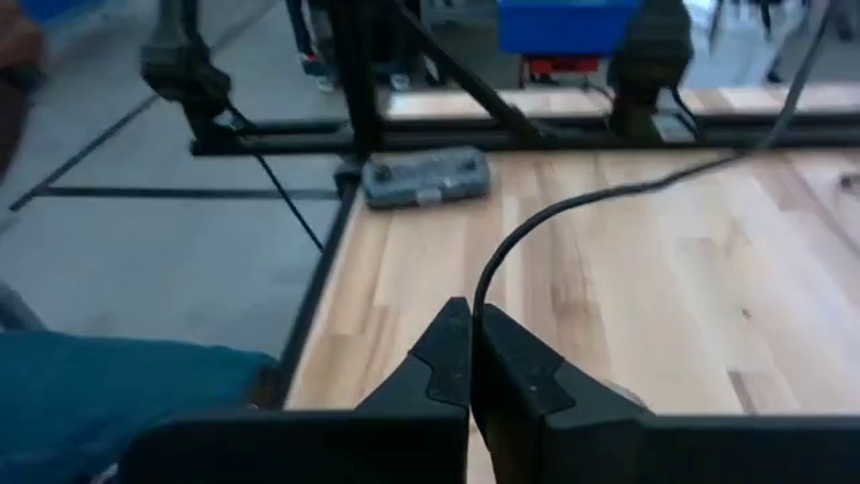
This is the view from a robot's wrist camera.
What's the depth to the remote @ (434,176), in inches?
Around 21 in.
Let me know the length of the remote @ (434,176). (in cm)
Around 15 cm.
